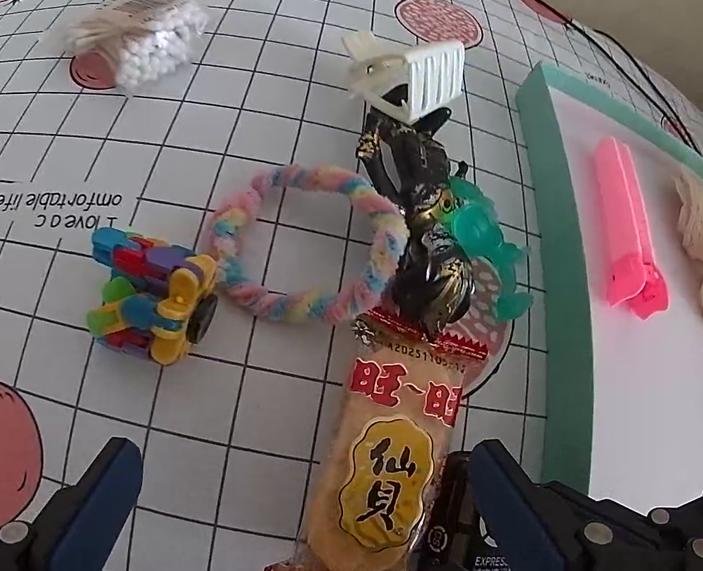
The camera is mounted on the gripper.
does the camera sit more than 8.3 centimetres from the pink hair clip at (627, 229)
yep

Which is further off, the yellow rice-cracker packet at (389, 454) or the cotton-swab bag at (143, 33)?
the cotton-swab bag

If I'm looking through this camera, how far away is the building-block toy at (157, 306)? Round it. Spell it out.
eleven centimetres

Less than 30 centimetres from the camera: is that where the teal-rimmed white tray at (550, 236) is?
yep

Tell me the distance from the viewpoint to the black toy car at (452, 552). Round it. Spell it out.
twelve centimetres

From this vantage point, how far off is the point at (652, 455)? Round it. Spell it out.
seventeen centimetres

